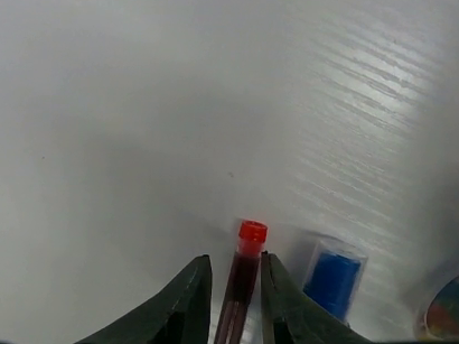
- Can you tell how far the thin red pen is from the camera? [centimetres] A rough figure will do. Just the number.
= 15
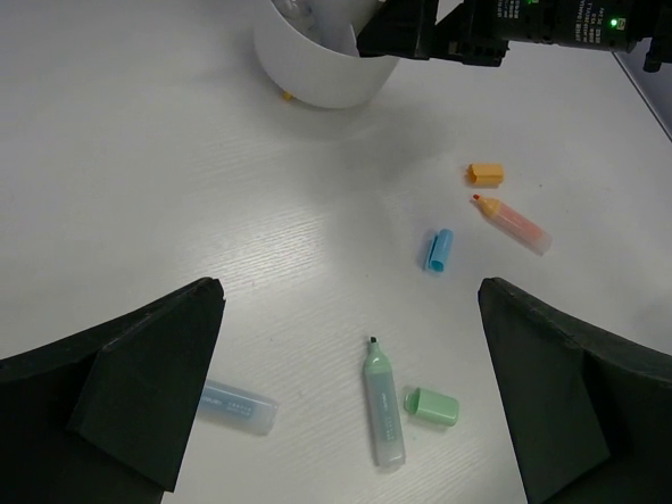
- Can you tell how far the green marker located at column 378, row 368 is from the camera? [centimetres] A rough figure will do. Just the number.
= 37
